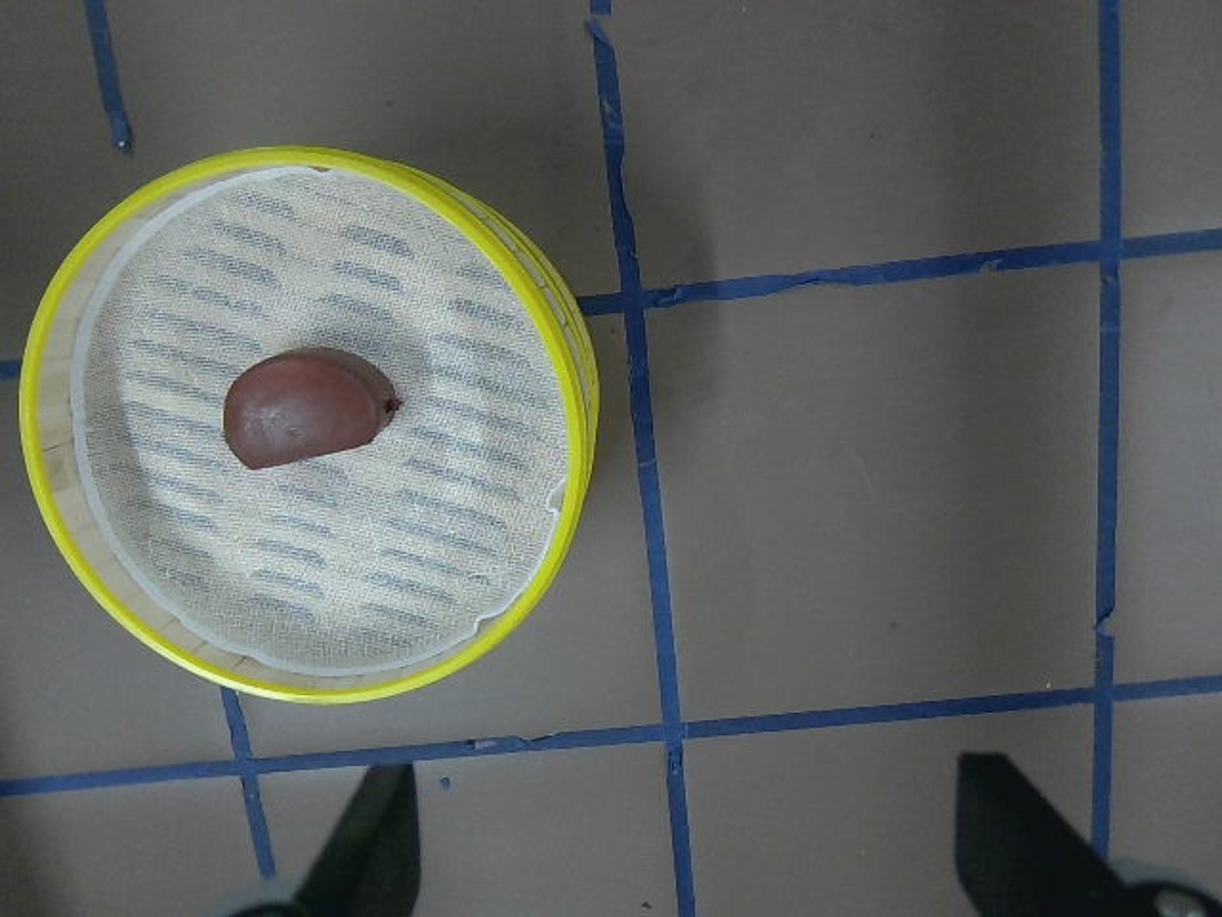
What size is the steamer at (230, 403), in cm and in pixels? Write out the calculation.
Actual size ≈ 22.3 cm
Opposite edges: (26, 349), (585, 498)
Apparent size = √((585 - 26)² + (498 - 349)²) = 579 px
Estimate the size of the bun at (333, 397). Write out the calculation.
Actual size ≈ 6.7 cm
Opposite edges: (225, 422), (392, 384)
Apparent size = √((392 - 225)² + (422 - 384)²) = 171 px
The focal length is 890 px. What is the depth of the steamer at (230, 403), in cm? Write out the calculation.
Distance from the camera = focal length · actual size / apparent size = 890 · 22.3 / 579 = 34.3 cm
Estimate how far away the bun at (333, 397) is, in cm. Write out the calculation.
Distance from the camera = focal length · actual size / apparent size = 890 · 6.7 / 171 = 34.9 cm
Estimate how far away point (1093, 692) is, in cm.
48.6
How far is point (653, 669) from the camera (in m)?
0.490
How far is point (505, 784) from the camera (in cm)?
50.7
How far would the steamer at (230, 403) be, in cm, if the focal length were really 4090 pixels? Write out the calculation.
Distance from the camera = focal length · actual size / apparent size = 4090 · 22.3 / 579 = 157.5 cm
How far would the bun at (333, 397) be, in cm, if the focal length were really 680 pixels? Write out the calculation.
Distance from the camera = focal length · actual size / apparent size = 680 · 6.7 / 171 = 26.6 cm
